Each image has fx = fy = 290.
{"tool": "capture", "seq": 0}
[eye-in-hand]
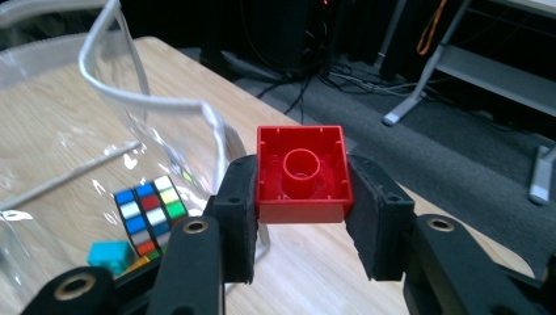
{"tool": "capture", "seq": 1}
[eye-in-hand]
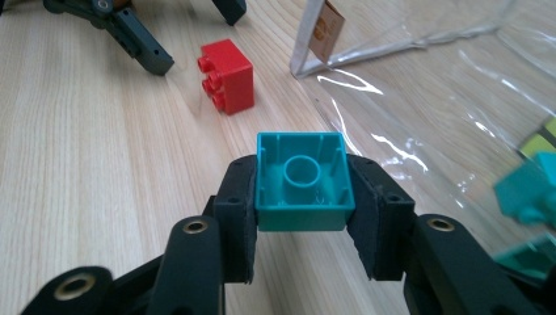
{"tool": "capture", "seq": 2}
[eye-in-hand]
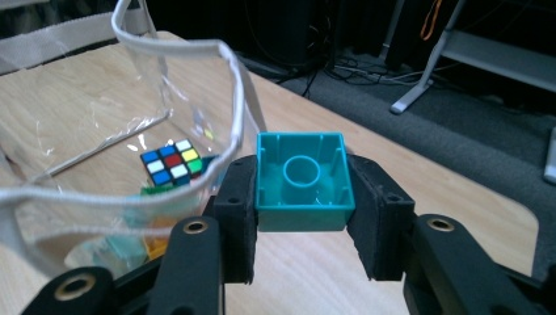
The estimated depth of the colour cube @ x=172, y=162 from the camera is 309 millimeters.
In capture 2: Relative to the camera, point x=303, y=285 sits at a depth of 282 millimeters.
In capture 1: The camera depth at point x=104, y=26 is 173 millimeters.
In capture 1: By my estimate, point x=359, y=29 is 244 millimeters from the camera.
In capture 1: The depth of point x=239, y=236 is 70 millimeters.
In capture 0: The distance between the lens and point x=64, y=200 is 334 millimeters.
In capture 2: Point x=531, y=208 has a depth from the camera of 1212 millimeters.
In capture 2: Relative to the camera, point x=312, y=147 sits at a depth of 100 millimeters.
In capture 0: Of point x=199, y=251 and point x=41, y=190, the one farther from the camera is point x=41, y=190.
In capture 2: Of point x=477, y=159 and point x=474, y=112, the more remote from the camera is point x=474, y=112.
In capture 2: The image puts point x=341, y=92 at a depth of 1783 millimeters.
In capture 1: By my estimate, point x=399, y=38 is 236 millimeters from the camera.
